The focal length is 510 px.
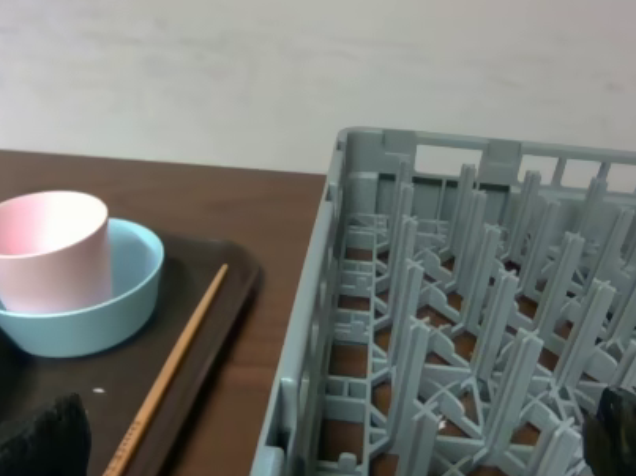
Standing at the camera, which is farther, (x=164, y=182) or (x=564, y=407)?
(x=164, y=182)

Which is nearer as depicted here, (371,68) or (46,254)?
(46,254)

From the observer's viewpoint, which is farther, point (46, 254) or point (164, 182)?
point (164, 182)

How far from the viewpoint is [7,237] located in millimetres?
317

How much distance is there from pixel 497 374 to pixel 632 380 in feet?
0.24

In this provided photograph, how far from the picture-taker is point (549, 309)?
1.100ft

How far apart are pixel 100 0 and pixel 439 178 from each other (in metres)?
0.40

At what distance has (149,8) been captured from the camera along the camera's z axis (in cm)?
54.4

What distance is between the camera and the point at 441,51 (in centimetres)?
53.8

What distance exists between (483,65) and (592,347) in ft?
1.14

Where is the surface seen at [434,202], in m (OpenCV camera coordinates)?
(0.104, -0.031, 0.453)

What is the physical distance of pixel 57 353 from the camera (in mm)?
320

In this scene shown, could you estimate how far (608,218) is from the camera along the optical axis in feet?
1.35

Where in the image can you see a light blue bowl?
[122,289]

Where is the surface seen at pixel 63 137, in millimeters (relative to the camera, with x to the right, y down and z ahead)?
(-305, -120, 623)

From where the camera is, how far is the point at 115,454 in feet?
0.87

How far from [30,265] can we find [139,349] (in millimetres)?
91

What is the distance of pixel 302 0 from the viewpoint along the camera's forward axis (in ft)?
1.73

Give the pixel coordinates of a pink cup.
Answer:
(41, 249)
